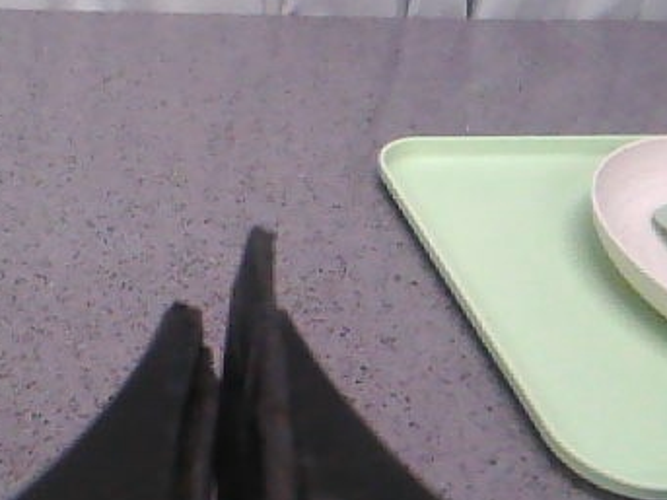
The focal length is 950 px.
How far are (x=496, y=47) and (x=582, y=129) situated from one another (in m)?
0.142

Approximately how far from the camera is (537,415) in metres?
0.389

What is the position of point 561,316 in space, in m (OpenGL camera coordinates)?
(0.104, -0.030, -0.460)

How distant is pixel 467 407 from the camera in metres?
0.402

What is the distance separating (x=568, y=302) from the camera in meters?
0.470

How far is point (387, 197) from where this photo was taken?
53.7cm

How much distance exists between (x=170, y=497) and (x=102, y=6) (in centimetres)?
70.1

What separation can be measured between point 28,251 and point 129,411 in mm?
379

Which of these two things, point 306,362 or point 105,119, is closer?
point 306,362

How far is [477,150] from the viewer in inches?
23.01

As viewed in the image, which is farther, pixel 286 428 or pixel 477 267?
pixel 477 267

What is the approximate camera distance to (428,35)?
76.4 centimetres

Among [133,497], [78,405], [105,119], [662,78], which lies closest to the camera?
[133,497]

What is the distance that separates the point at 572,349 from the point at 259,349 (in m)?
0.358

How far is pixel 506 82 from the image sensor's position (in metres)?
0.704

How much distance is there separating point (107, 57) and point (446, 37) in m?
0.276

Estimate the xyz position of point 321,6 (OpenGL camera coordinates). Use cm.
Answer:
(-0.9, 19.8, -76.8)

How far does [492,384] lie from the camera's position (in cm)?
41.8

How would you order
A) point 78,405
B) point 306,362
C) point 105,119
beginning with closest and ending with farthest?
point 306,362, point 78,405, point 105,119

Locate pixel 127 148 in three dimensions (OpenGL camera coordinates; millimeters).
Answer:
(-119, 58, -543)

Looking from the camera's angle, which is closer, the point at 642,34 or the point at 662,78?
the point at 662,78

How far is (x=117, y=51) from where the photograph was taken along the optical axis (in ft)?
2.157

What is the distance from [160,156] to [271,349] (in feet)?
1.495
